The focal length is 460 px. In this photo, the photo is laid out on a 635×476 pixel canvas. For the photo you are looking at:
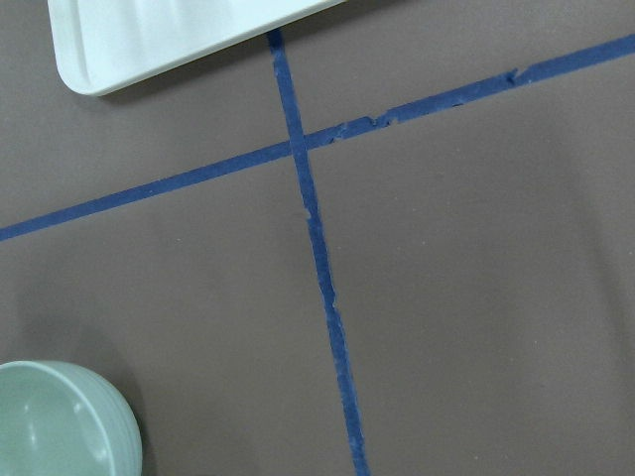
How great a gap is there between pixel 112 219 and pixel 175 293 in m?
0.075

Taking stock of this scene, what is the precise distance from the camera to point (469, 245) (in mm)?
261

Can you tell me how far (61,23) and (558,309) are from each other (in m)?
0.393

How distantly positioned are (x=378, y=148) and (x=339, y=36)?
0.250 ft

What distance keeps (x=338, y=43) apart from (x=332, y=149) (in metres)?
0.067

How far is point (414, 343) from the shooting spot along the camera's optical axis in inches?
10.58

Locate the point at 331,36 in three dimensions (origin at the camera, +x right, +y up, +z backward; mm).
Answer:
(8, 126, -289)

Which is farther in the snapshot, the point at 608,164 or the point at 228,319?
the point at 228,319

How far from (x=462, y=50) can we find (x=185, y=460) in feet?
1.041

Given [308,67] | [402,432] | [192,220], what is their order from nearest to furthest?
[402,432] < [308,67] < [192,220]

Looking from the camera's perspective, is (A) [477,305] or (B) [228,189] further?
(B) [228,189]

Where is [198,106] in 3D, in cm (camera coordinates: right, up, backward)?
(-8.3, 9.0, -31.7)

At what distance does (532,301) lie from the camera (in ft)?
0.822

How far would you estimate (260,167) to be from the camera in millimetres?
301

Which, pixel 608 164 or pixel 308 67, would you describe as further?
pixel 308 67

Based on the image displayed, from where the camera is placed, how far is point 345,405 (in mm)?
280

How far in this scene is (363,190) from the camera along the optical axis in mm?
280

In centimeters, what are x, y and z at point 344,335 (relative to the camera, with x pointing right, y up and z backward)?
(1.6, -6.1, -28.1)

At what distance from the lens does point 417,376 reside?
0.268 m

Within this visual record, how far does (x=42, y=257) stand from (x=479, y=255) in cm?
32.1

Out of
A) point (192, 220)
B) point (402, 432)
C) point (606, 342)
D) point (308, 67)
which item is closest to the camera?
point (606, 342)

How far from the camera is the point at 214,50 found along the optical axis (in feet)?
1.004

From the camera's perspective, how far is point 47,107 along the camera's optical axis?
358 millimetres
